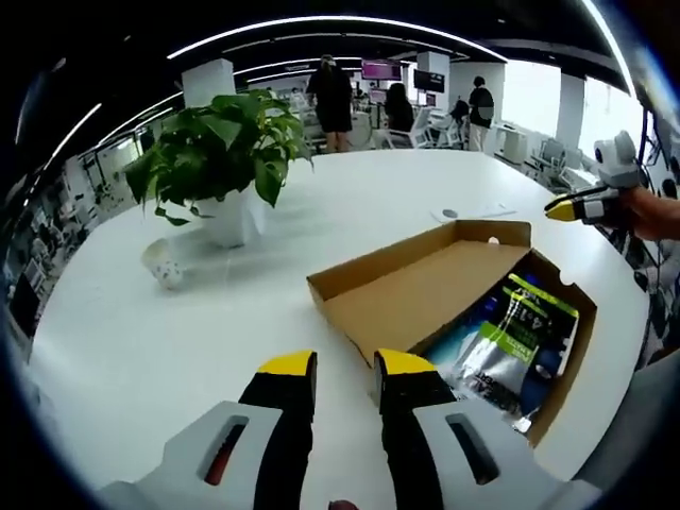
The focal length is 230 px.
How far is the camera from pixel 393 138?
8.165ft

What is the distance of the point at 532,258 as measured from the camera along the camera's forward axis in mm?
249

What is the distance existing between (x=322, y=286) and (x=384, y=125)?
3.02 m

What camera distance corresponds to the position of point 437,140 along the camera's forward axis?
2.81 m

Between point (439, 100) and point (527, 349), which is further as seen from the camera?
point (439, 100)

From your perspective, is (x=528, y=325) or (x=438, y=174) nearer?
(x=528, y=325)

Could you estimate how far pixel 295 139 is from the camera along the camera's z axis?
16.09 inches

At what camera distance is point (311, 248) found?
41.6cm

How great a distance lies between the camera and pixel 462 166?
2.617 feet

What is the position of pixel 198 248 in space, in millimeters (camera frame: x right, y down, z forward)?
(-345, -13, 434)

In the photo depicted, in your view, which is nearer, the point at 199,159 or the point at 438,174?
the point at 199,159

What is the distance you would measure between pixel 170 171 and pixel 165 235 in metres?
0.37

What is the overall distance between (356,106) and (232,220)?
11.445 ft

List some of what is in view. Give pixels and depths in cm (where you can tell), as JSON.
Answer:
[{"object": "white worktop", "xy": [159, 351]}, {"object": "open brown cardboard shoe box", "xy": [446, 292], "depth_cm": 23.5}]

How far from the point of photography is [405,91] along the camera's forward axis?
2255 millimetres

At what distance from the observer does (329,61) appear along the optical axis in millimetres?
1935

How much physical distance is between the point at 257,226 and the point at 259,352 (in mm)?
271

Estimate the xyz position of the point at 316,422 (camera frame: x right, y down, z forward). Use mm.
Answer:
(-35, 180, 189)
